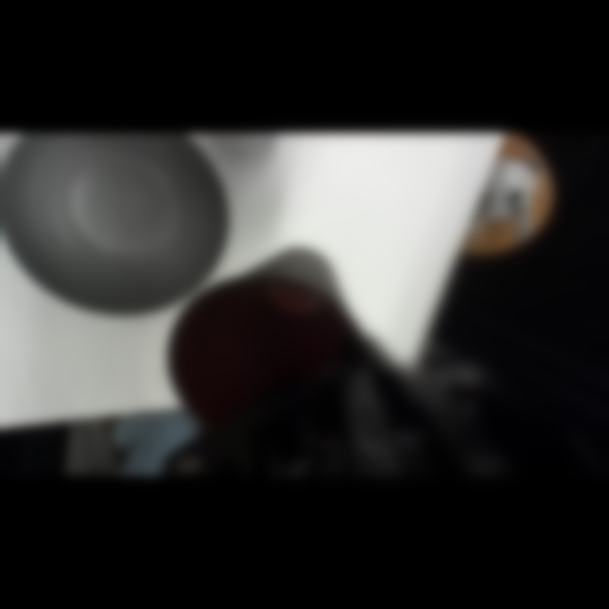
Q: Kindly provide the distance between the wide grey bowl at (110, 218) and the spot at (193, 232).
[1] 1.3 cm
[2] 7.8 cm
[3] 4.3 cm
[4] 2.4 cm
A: [2]
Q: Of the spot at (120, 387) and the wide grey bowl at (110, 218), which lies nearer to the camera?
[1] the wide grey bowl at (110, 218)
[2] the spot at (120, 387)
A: [1]
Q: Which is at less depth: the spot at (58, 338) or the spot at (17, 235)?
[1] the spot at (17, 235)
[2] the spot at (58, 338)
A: [1]
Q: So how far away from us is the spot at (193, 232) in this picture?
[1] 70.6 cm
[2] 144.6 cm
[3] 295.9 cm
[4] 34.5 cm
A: [4]
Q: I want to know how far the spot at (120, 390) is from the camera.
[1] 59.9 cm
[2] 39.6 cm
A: [2]
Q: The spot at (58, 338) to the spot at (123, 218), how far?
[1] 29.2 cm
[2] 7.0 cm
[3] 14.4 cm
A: [3]
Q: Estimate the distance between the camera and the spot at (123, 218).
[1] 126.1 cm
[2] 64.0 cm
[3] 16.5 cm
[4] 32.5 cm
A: [4]
